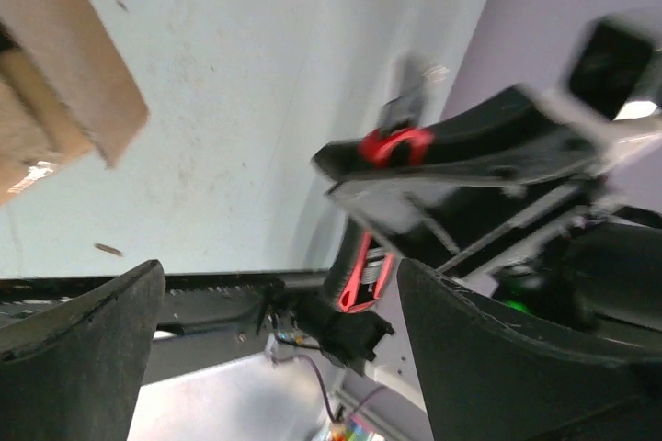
* **the box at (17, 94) horizontal offset from tool tip:** Left by 11.1cm
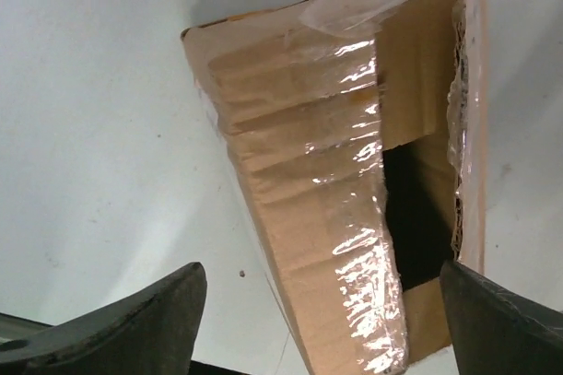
* **the box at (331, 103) horizontal offset from tool tip:** Right by 0.3cm
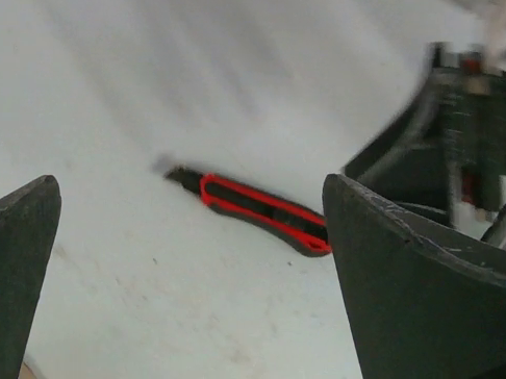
* **the red-and-black utility knife horizontal offset from tool tip:** Right by 3.9cm
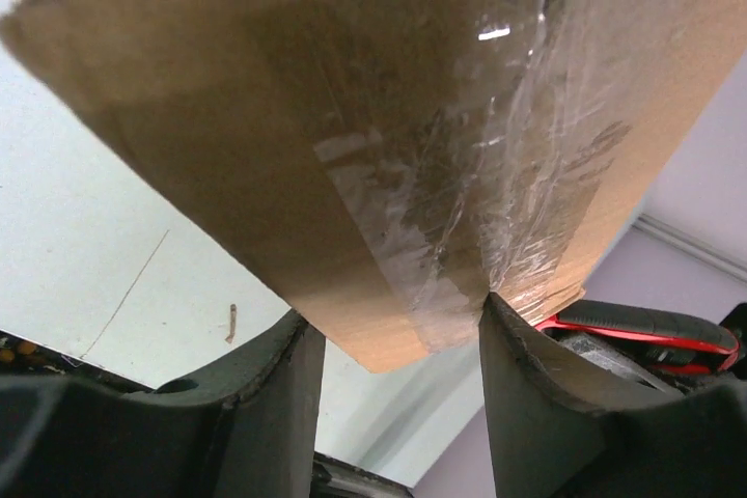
* **the red-and-black utility knife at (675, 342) horizontal offset from tool tip:** Right by 13.0cm
